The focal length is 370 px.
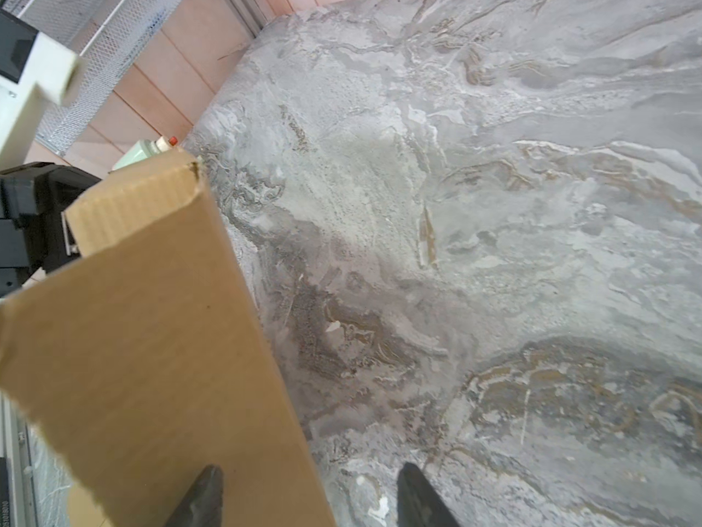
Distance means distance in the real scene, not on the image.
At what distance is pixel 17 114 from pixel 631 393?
1.155ft

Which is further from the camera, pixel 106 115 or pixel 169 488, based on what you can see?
pixel 106 115

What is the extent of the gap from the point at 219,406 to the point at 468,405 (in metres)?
0.17

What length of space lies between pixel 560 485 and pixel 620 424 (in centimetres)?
3.9

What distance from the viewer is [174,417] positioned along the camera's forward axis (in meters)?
0.08

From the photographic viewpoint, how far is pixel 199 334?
85mm

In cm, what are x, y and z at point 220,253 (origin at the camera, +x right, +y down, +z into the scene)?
(-3.3, -0.2, 8.9)

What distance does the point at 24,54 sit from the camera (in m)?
0.19

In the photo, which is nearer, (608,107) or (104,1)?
(608,107)

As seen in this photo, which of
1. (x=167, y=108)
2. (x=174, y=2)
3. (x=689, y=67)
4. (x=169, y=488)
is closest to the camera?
(x=169, y=488)

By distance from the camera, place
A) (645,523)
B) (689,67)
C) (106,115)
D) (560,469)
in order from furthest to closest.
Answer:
1. (106,115)
2. (689,67)
3. (560,469)
4. (645,523)

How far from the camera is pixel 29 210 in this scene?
0.19 metres

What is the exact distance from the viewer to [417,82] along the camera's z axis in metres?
0.37

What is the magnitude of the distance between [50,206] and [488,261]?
0.915 feet

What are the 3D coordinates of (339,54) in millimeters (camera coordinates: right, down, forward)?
(-18, -248, 475)

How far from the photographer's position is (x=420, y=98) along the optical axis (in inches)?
14.16

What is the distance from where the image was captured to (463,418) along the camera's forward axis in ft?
0.71

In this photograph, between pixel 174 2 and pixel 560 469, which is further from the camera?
pixel 174 2

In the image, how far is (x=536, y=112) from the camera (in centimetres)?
29.1

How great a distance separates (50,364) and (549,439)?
0.21m

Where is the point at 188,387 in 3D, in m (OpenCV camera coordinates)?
(-0.039, 0.028, 0.083)

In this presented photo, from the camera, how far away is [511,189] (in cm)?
27.1

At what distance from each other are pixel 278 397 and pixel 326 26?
549 mm
